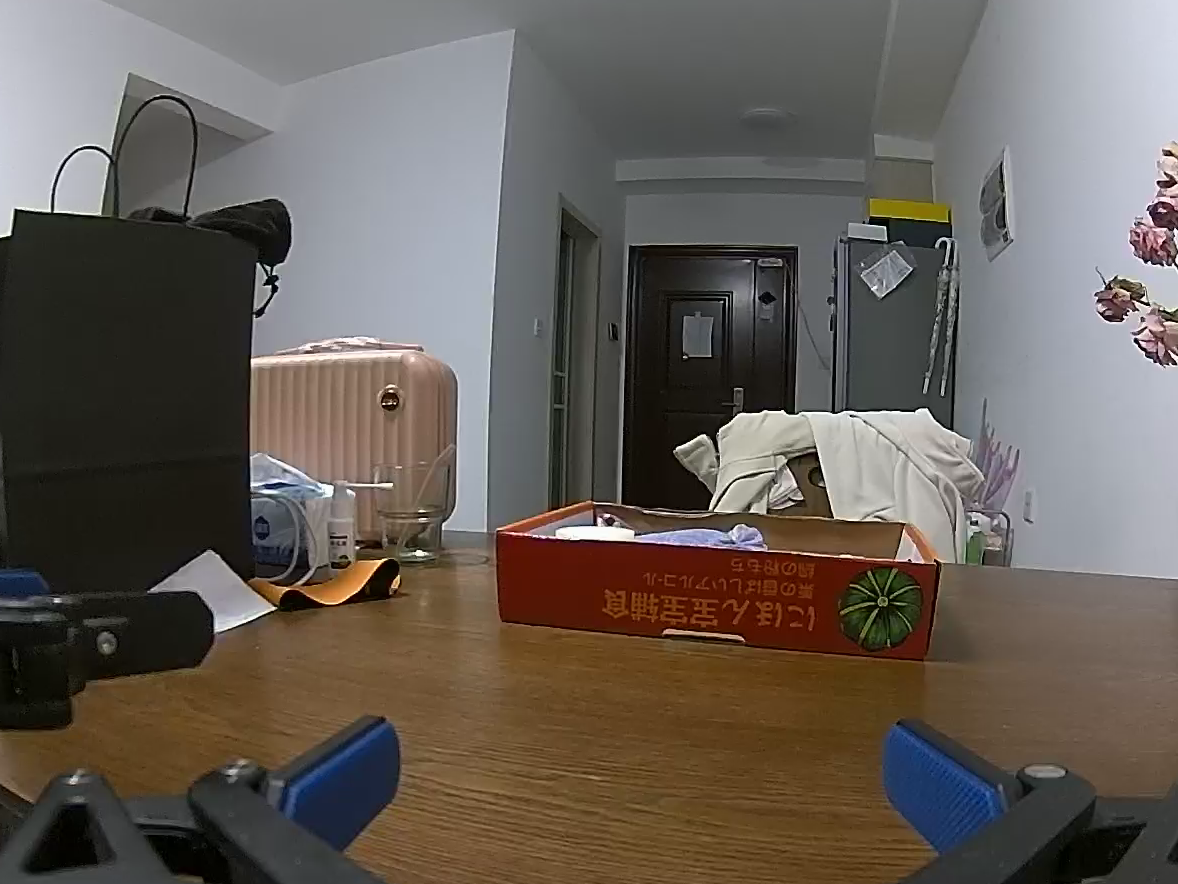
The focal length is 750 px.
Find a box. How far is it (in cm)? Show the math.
Location: (833, 587)
Opposite edges: (496, 560), (936, 594)
Size in pixels = √((936 − 496)² + (594 − 560)²) = 441 px
Actual size ≈ 32.3 cm
Distance = focal length × actual size / size in pixels = 750 × 32.3 / 441 = 54.9 cm
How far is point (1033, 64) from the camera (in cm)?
160.9
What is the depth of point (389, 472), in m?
0.82
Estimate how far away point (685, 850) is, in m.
0.27
